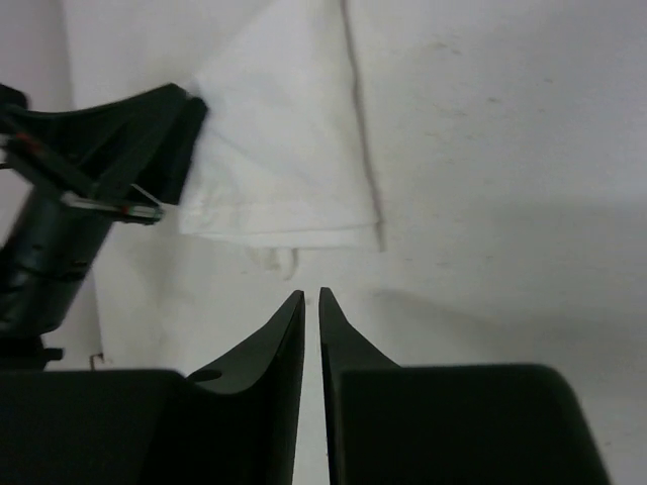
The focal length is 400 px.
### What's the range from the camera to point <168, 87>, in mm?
252

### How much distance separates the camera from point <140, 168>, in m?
0.256

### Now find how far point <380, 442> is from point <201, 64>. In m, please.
0.323

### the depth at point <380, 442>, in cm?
3.0

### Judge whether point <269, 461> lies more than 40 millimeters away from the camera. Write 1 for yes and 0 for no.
1

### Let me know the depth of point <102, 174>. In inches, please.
9.8

